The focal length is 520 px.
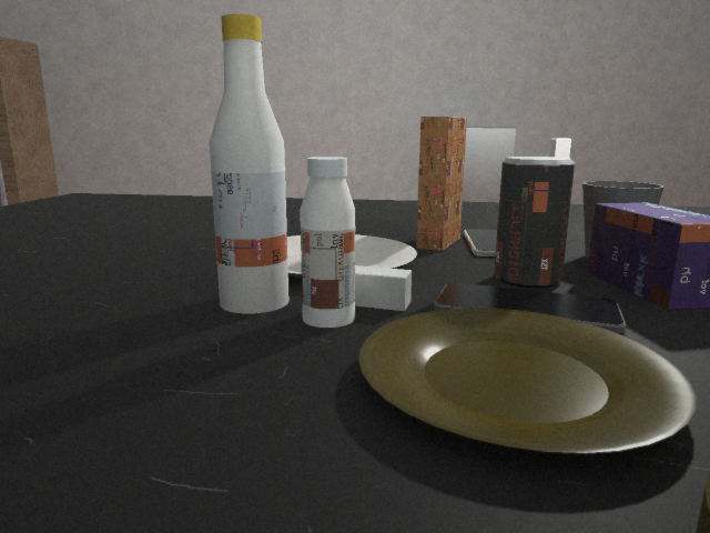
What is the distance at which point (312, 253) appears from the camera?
15.45 inches

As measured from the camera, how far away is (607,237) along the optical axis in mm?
526

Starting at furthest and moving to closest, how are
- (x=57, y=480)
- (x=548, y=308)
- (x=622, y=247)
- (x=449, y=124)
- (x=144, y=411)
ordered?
(x=449, y=124) → (x=622, y=247) → (x=548, y=308) → (x=144, y=411) → (x=57, y=480)

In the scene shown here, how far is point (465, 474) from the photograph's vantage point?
0.234 meters

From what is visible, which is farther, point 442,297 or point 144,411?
point 442,297

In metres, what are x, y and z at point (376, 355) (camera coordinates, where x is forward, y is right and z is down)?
(0.324, 0.013, 0.055)

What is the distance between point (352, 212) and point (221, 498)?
228 millimetres

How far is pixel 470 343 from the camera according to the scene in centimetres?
36.6

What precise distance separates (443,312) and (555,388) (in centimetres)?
11.2

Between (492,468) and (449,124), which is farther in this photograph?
(449,124)

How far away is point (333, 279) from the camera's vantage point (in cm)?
39.5

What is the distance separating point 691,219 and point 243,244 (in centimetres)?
38.2

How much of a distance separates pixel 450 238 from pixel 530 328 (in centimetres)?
31.7

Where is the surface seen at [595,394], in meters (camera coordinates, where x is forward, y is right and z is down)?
(0.296, 0.136, 0.073)

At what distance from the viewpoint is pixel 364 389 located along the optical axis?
12.20 inches

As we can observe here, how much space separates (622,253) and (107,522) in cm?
47.7

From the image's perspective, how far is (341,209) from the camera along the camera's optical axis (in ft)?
1.263

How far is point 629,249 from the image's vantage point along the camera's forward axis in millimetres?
493

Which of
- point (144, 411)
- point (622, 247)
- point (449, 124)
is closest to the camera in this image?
point (144, 411)

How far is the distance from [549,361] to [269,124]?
26.9cm

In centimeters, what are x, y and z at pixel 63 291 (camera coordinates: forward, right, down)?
(49.1, -27.3, 2.3)

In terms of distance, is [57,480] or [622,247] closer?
[57,480]

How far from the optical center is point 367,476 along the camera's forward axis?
232mm
